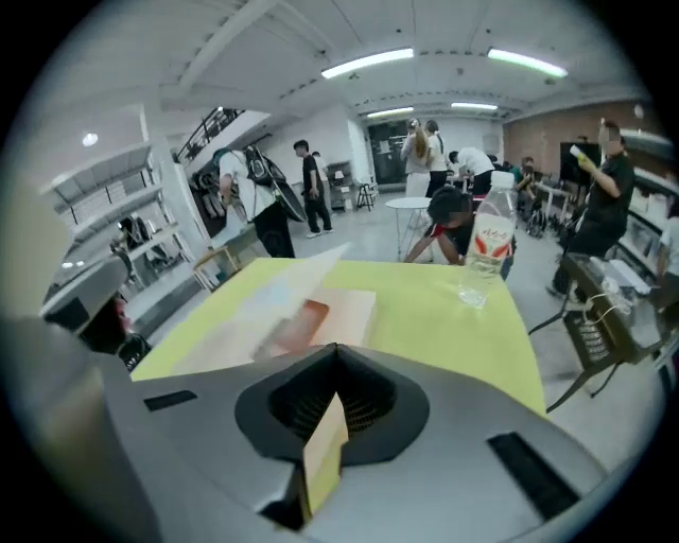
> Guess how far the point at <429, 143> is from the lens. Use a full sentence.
The point at <429, 143> has a depth from the camera of 5.4 ft.
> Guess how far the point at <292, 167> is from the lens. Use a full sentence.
The point at <292, 167> has a depth from the camera of 13.1 ft.
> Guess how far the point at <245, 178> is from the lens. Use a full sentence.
The point at <245, 178> has a depth from the camera of 3.7 ft.
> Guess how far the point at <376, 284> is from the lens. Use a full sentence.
The point at <376, 284> has a depth from the camera of 1.2 ft.
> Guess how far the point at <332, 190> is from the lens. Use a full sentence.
The point at <332, 190> has a depth from the camera of 13.0 ft.
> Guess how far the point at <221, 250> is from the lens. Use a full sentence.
The point at <221, 250> has a depth from the camera of 4.2 ft.
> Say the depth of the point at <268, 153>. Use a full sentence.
The estimated depth of the point at <268, 153> from the camera is 12.7 ft.
